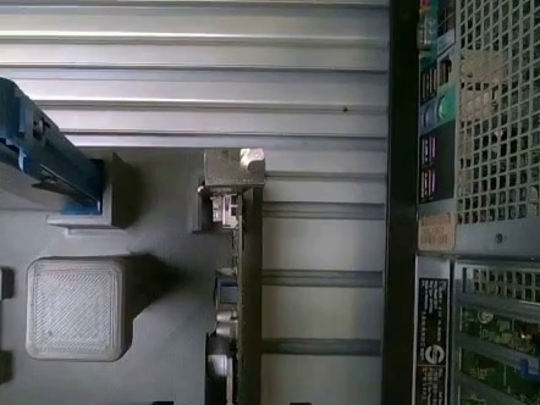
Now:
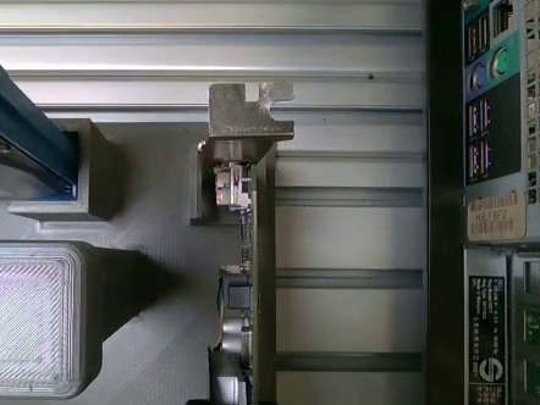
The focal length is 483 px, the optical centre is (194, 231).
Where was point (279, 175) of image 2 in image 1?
[266, 192]
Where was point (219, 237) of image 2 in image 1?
[215, 243]
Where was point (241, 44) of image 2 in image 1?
[236, 81]
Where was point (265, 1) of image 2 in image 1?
[257, 44]
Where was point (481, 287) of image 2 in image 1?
[429, 287]
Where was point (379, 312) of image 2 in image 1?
[346, 306]
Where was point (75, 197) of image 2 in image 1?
[99, 211]
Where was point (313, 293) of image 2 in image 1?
[293, 290]
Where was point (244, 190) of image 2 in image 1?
[233, 214]
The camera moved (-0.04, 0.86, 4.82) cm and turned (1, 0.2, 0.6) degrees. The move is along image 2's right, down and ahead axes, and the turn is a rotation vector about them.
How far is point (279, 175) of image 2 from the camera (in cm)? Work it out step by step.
Match in image 1: (266, 192)
Lens distortion: small
Corrected for the turn = (266, 192) rotated by (-1, -0.2, -0.6) degrees = (264, 200)
Parallax in y = 200 - 175 = 25 px
Pixels from centre = 200 - 231 = -31 px
Depth = (focal length * move down - pixels from centre * move ahead) / parallax = (483 * 0.86 - (-31) * 4.82) / 25 = (415.38 - (-149.42)) / 25 = 564.8 / 25 = 22.6 cm
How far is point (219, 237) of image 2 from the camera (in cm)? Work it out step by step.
Match in image 1: (215, 243)
Lens distortion: small
Corrected for the turn = (215, 243) rotated by (-1, -0.2, -0.6) degrees = (213, 251)
Parallax in y = 251 - 237 = 14 px
Pixels from centre = 251 - 231 = 20 px
Depth = (focal length * move down - pixels from centre * move ahead) / parallax = (483 * 0.86 - 20 * 4.82) / 14 = (415.38 - 96.4) / 14 = 318.98 / 14 = 22.8 cm
